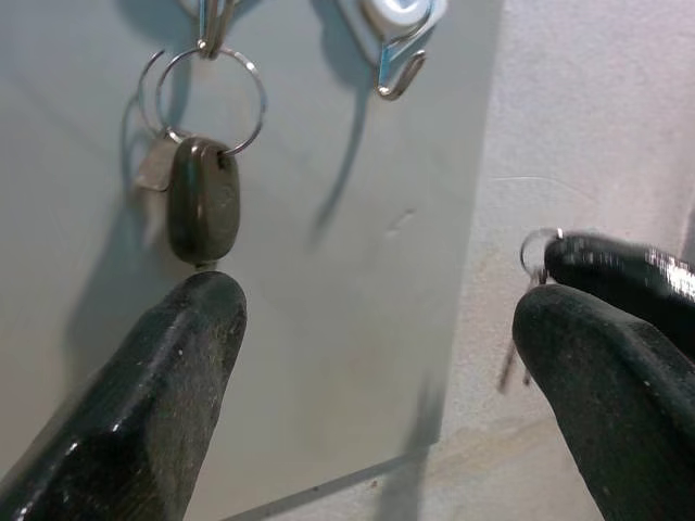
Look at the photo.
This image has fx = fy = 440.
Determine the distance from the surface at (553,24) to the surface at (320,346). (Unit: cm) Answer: roughly 19 cm
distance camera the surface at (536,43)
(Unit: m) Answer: It's about 0.21 m away.
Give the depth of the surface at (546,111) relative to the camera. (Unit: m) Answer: About 0.23 m.
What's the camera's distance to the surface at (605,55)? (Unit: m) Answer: Around 0.24 m.
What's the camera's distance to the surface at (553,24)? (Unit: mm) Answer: 213 mm, roughly.
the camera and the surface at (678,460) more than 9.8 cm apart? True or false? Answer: False
